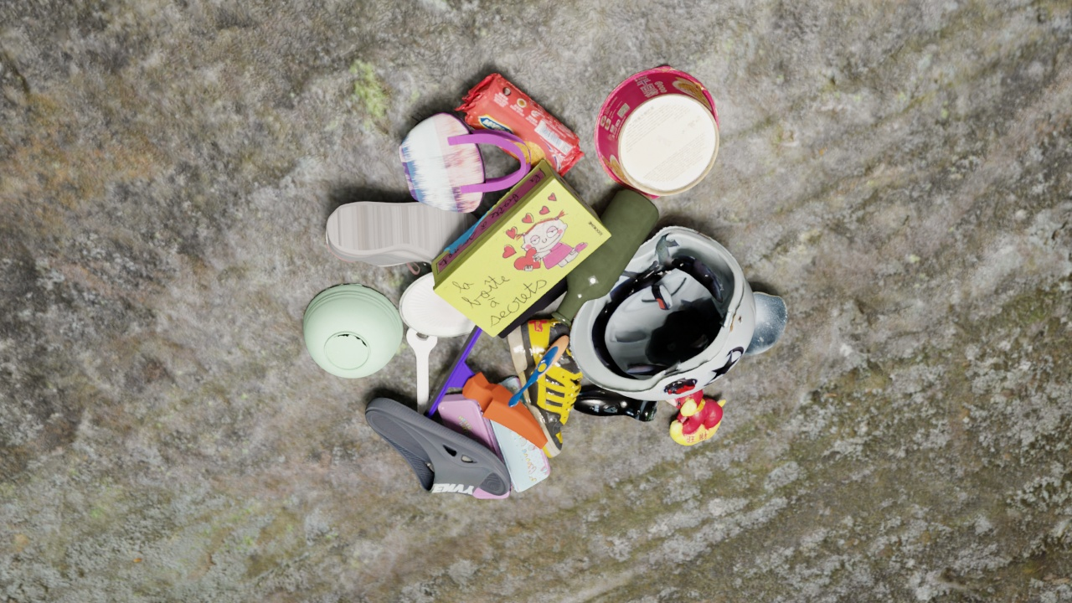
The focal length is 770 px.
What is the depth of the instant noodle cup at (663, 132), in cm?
105.1
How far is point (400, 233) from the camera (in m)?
1.048
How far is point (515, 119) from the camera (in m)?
0.992
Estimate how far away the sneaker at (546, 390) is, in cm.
120.8
